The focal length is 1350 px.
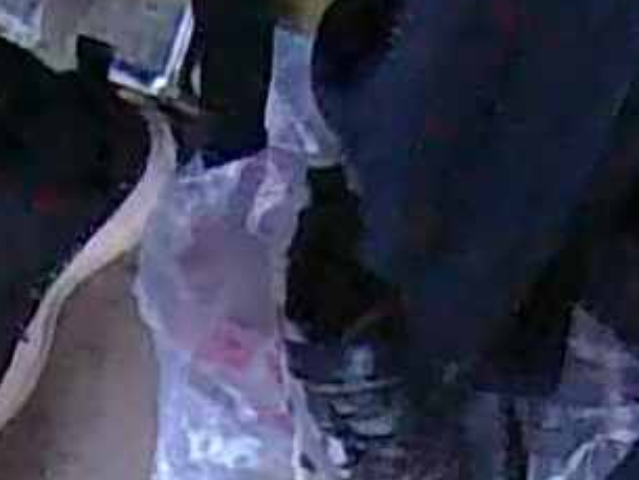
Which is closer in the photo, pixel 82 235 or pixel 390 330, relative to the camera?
pixel 390 330

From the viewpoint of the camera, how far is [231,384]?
0.730 meters

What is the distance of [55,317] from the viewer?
2.486 ft

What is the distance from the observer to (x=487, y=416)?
644mm

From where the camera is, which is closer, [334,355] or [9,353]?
[334,355]

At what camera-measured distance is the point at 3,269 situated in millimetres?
717

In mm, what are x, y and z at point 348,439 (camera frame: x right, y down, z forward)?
(15, 99, 670)

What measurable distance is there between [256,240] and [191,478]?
134 mm

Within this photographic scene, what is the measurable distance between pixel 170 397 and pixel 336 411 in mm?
105

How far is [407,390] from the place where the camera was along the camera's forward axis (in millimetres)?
657

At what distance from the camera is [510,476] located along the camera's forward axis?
64.2cm

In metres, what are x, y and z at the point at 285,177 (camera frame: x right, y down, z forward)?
(-0.018, -0.035, 0.747)

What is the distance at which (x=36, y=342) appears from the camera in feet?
2.474

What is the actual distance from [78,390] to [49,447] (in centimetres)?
3.5

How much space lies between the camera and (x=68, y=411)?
30.23 inches

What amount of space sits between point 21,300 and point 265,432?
14.9 cm

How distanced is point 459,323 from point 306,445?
105 millimetres

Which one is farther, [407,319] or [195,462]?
[195,462]

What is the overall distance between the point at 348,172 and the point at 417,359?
3.86 inches

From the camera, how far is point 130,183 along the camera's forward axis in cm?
76.2

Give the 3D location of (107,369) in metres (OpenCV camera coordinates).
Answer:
(-0.121, 0.074, 0.774)
